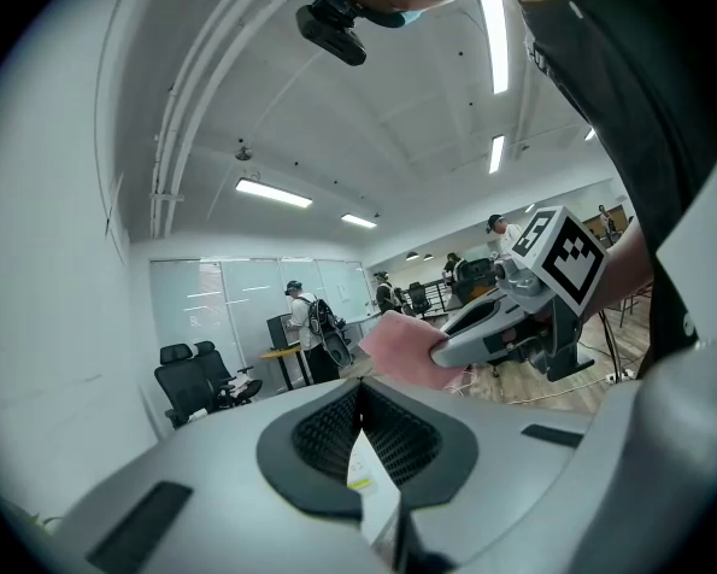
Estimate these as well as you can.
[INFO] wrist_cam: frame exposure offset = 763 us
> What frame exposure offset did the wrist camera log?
763 us
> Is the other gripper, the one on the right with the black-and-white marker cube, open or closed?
Closed on something pink
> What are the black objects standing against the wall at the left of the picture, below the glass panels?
Office chairs
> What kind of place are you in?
You are in an indoor office or lab-like room with a wood-look floor, white walls and ceiling lights.
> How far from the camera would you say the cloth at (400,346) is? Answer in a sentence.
From where the picture was taken, the cloth at (400,346) is about 20 centimetres away.
